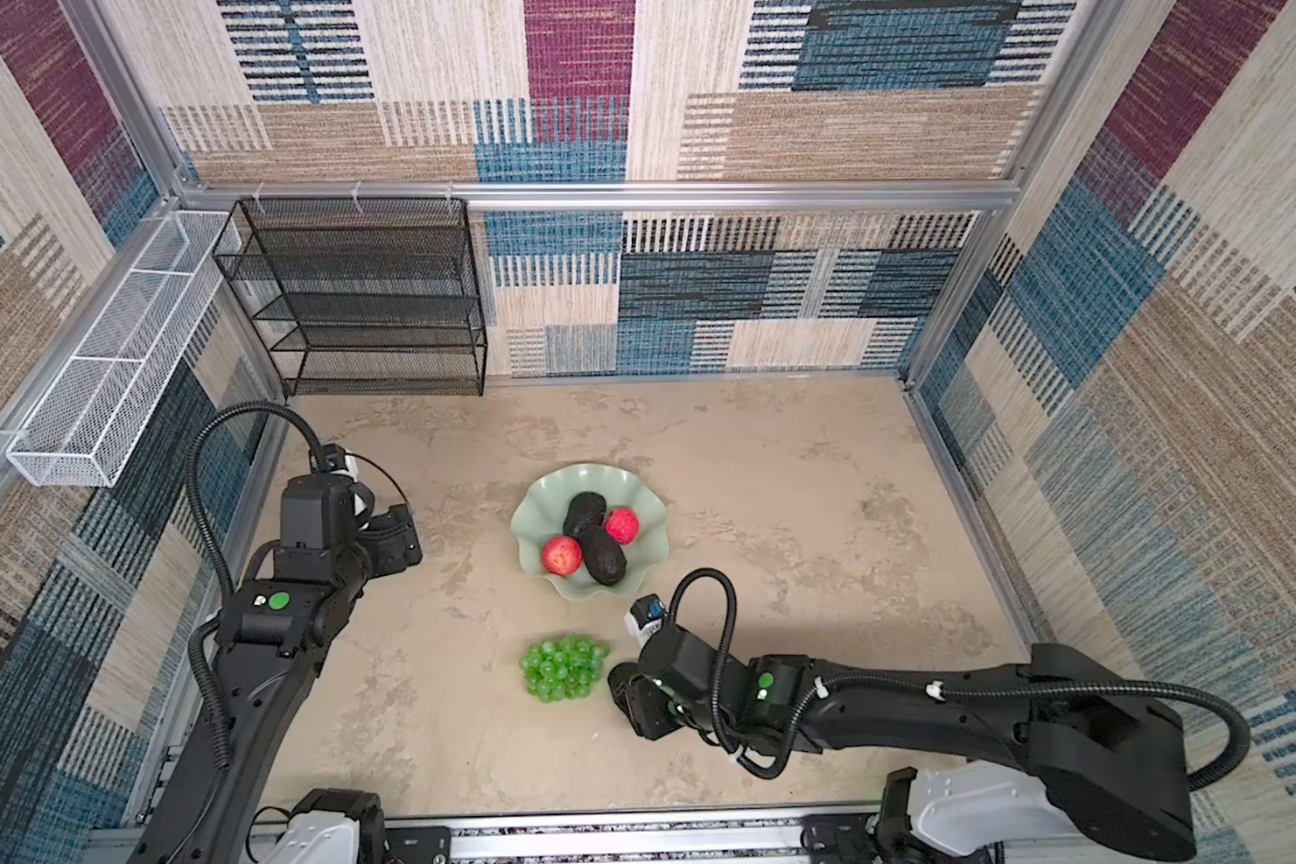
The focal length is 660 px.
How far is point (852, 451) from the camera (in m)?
1.13
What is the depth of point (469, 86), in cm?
85.6
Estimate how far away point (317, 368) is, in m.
1.23
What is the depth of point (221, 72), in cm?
84.0
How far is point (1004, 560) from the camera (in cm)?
103.1
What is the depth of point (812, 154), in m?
0.94
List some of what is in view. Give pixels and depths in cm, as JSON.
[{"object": "black wire shelf rack", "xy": [379, 294], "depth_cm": 112.3}]
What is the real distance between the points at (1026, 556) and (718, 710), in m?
0.64
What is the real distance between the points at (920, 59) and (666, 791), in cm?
96.9
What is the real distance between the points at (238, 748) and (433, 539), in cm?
58.1
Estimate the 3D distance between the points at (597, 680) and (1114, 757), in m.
0.55
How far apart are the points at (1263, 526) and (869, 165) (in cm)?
62.5
